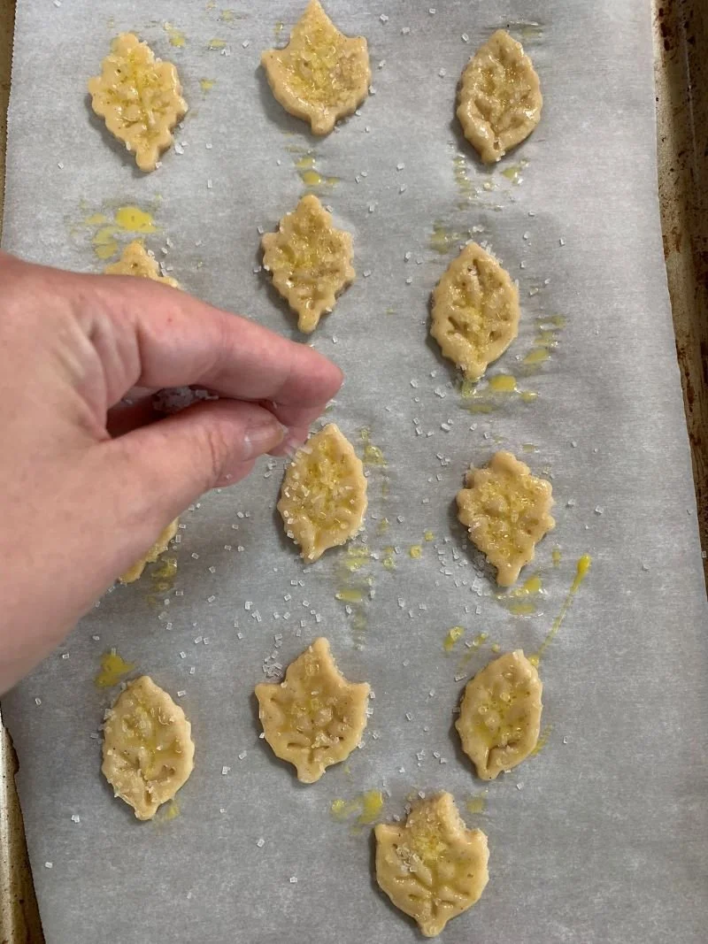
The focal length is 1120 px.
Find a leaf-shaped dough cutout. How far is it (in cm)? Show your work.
Location: (430, 863)
Edges: (427, 798), (438, 933)
Apparent size = sqrt((438 - 427)**2 + (933 - 798)**2) = 135 px
Actual size ~ 5.2 cm
Distance from the camera = focal length * actual size / apparent size = 1120 * 5.2 / 135 = 43.1 cm
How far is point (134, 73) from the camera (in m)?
0.455
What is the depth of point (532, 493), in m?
0.442
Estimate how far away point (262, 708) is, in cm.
43.5
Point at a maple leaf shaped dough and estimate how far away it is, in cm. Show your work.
Location: (313, 713)
Edges: (308, 783), (317, 639)
Apparent size = sqrt((317 - 308)**2 + (783 - 639)**2) = 144 px
Actual size ~ 5.6 cm
Distance from the camera = focal length * actual size / apparent size = 1120 * 5.6 / 144 = 43.6 cm
